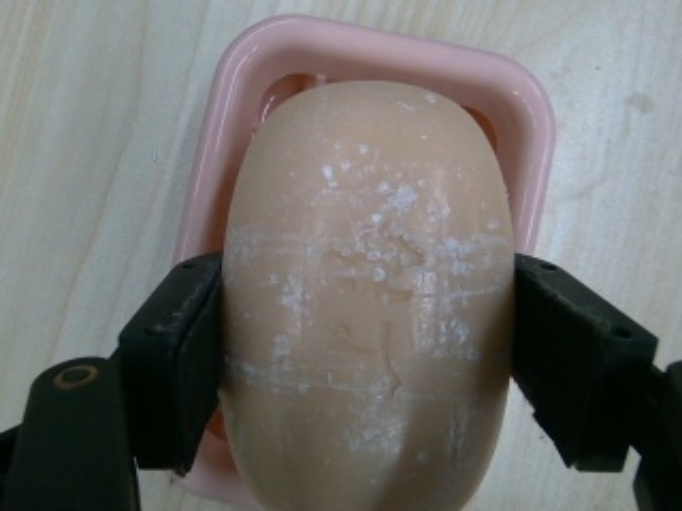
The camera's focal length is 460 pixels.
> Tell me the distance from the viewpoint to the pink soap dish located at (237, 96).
11.2cm, roughly.
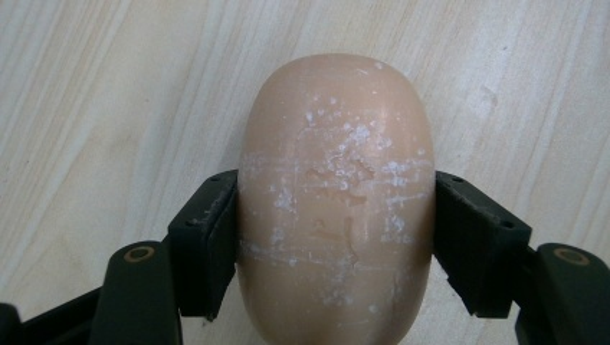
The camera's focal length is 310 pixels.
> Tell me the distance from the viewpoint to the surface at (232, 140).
13.0cm, roughly.
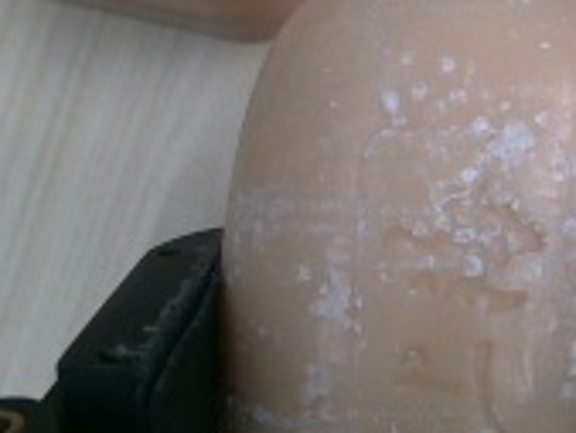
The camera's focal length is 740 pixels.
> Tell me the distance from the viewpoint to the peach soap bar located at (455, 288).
7.1cm, roughly.
